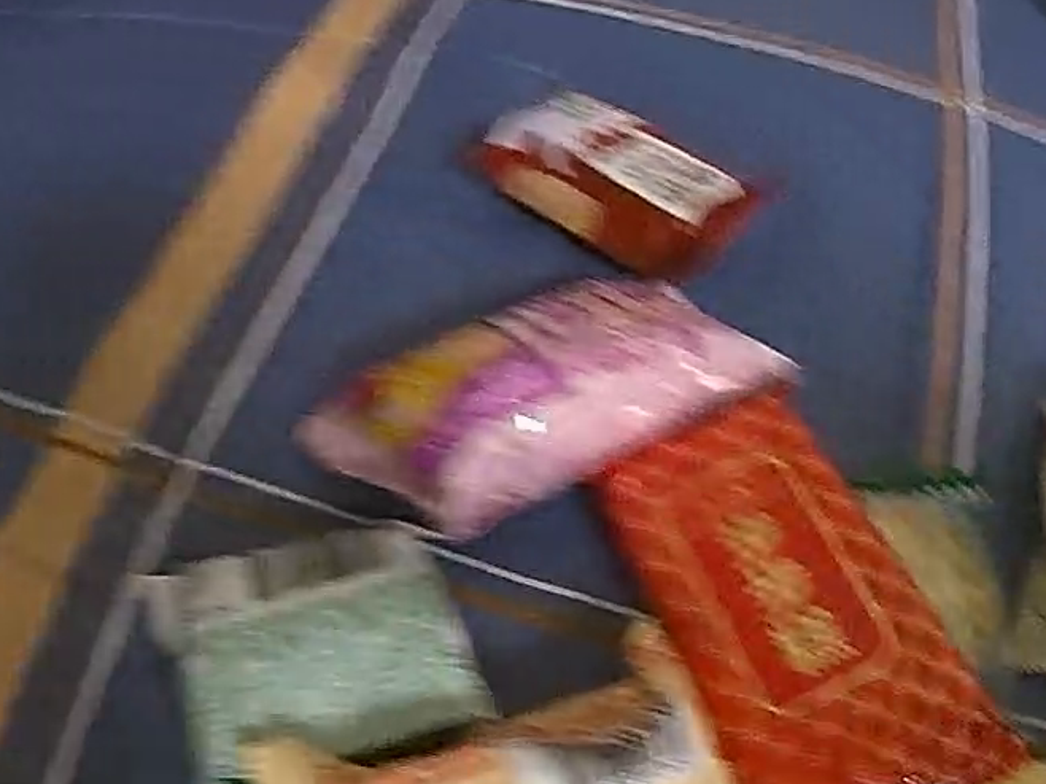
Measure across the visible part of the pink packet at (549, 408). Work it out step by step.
Real size ≈ 4.4 cm
Endpoints: (502, 312), (584, 478)
Apparent size = √((584 − 502)² + (478 − 312)²) = 185 px
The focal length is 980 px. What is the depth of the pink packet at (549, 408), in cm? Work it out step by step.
Depth = focal length × real size / apparent size = 980 × 4.4 / 185 = 23.3 cm
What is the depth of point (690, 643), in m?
0.211
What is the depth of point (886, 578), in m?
0.203
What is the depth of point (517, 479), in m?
0.217
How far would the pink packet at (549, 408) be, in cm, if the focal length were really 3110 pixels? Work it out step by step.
Depth = focal length × real size / apparent size = 3110 × 4.4 / 185 = 74.0 cm
